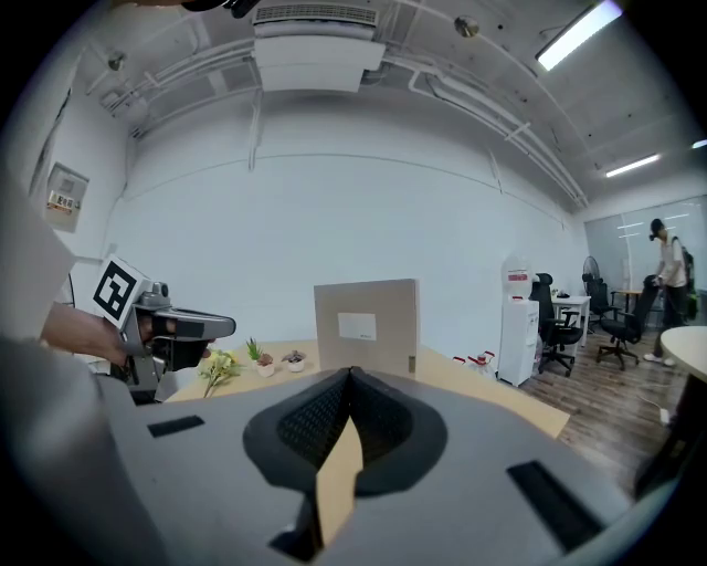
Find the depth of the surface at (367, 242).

Looks like 111.8cm.

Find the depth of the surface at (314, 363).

Looks like 64.3cm.

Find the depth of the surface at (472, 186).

Looks like 133.5cm.

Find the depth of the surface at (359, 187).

Looks like 112.4cm.

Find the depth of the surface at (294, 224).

Looks like 103.6cm.

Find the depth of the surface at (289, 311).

Looks like 101.4cm.

